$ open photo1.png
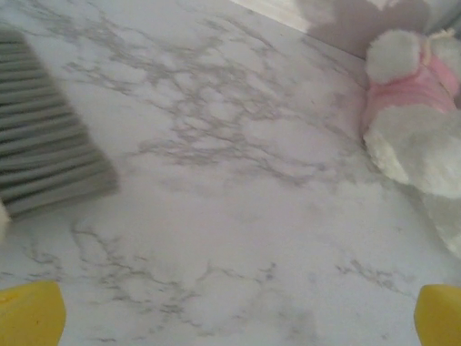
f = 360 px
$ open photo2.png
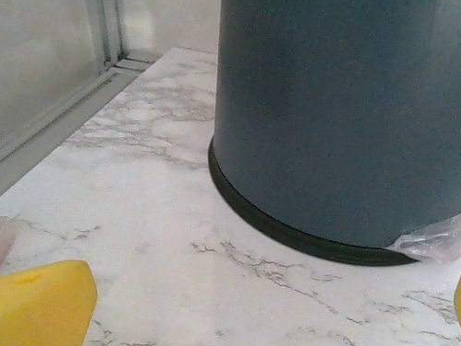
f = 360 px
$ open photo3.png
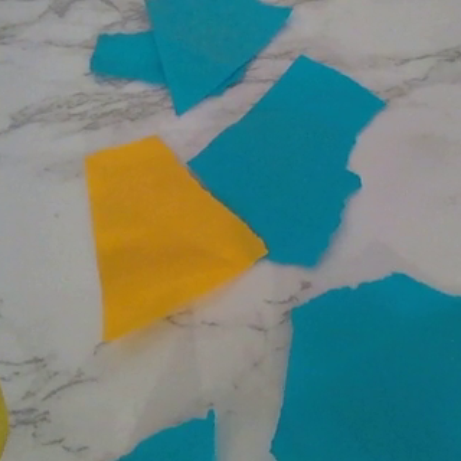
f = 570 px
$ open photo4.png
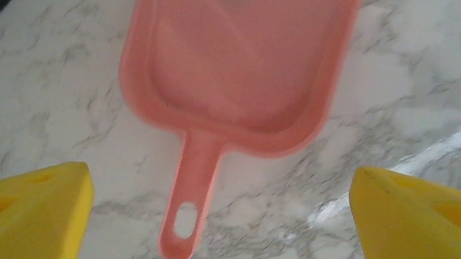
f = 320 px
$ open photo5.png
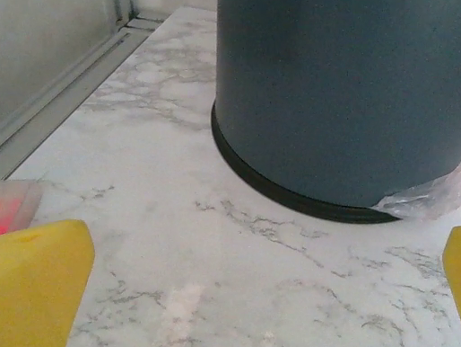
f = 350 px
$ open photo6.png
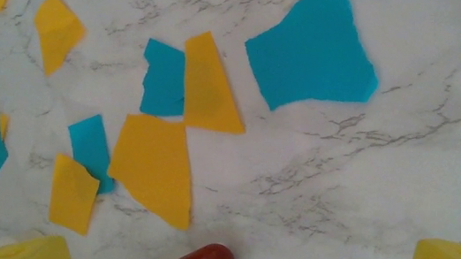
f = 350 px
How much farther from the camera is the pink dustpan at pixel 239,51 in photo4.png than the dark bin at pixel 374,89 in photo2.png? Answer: 5.3 centimetres
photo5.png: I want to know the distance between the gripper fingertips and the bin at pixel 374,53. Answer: around 11.2 centimetres
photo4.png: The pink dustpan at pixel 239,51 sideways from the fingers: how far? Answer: right: 1.2 centimetres
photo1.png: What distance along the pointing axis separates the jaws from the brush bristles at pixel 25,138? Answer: around 12.8 centimetres
